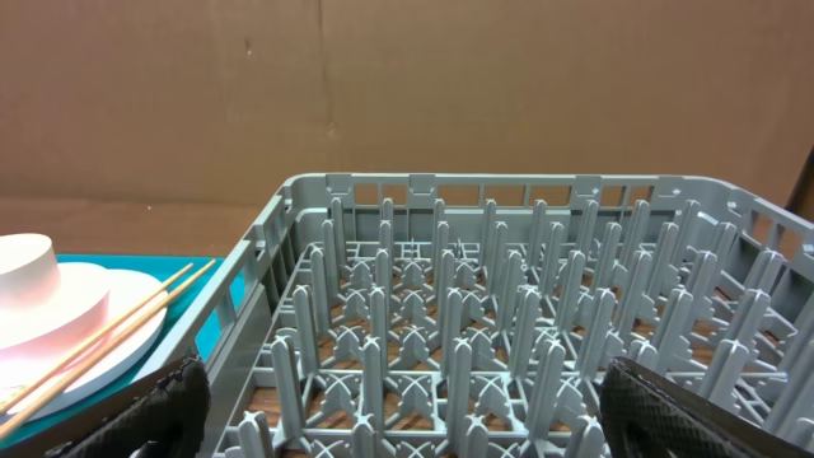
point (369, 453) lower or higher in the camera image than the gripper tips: lower
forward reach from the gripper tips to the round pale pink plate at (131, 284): 264 mm
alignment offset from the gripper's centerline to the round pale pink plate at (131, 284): left by 265 mm, then down by 144 mm
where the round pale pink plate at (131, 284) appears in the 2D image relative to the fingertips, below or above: above
